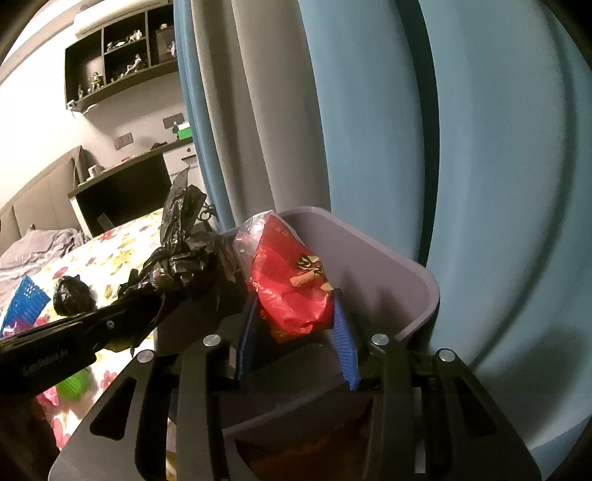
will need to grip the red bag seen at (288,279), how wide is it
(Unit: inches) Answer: 1.5
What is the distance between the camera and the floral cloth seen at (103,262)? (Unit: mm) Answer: 362
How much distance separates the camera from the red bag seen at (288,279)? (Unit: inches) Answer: 4.6
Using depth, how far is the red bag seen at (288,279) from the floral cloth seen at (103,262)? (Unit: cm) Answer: 47.3
